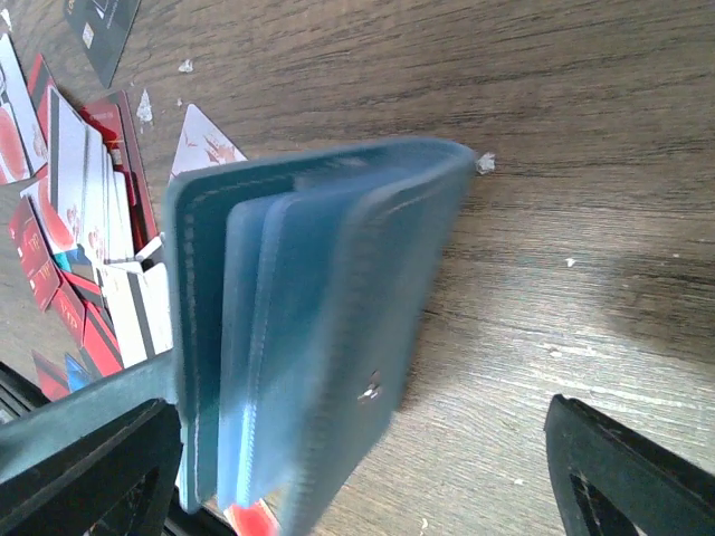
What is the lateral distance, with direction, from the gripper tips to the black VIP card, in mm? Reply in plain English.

Estimate: 132mm to the left.

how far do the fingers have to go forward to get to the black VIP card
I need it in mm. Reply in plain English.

176mm in the pointing direction.

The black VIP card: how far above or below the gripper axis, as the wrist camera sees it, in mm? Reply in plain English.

Moving 91mm up aligns it.

